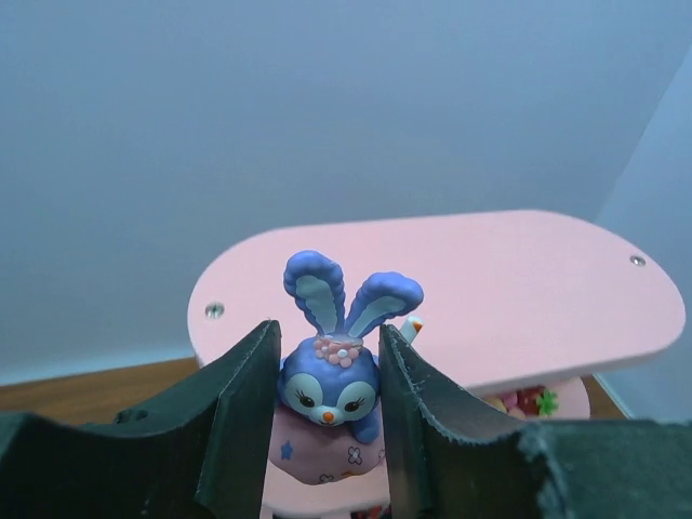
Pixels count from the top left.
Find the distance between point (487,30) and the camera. 481 millimeters.
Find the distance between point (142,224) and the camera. 531 millimeters.
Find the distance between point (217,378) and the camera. 92 millimeters.
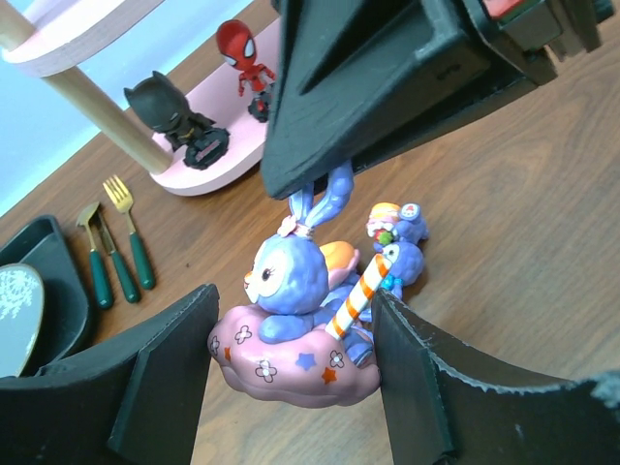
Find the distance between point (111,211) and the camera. 480 millimeters.
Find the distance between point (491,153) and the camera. 313 millimeters.
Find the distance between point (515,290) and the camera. 255 millimeters.
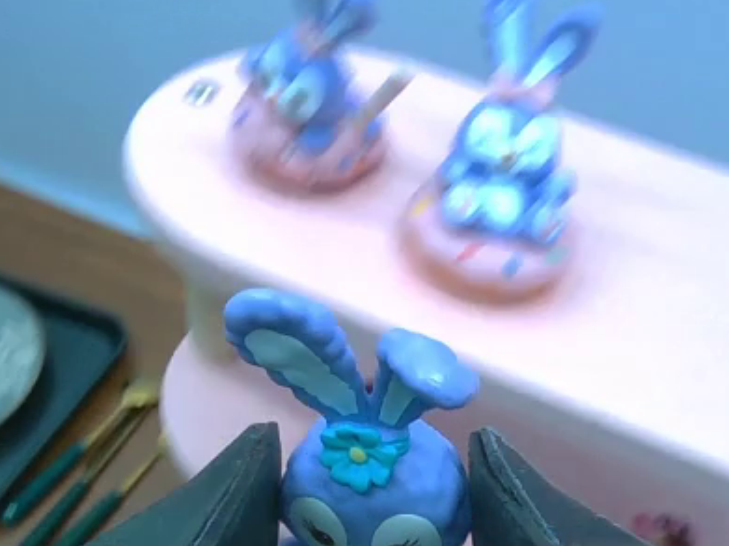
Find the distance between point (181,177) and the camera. 285 millimeters.
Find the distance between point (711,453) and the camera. 216 millimeters.
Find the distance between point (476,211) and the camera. 247 millimeters.
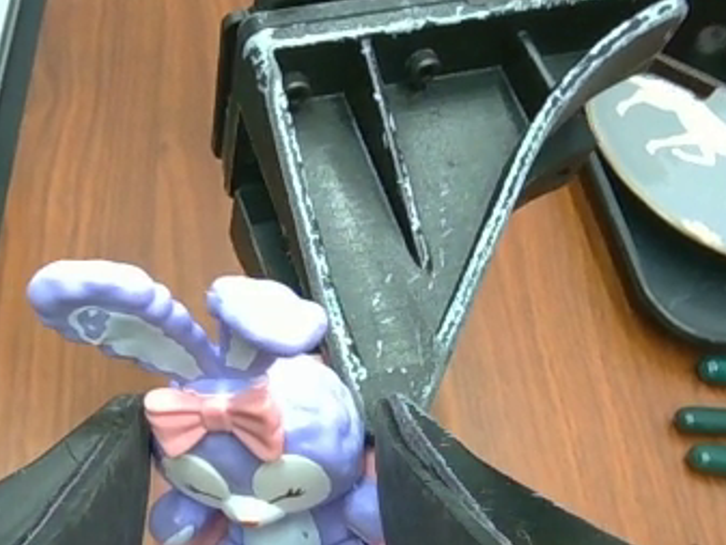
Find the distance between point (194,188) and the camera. 467 millimeters.
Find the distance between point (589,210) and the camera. 521 millimeters.
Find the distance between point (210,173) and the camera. 476 millimeters.
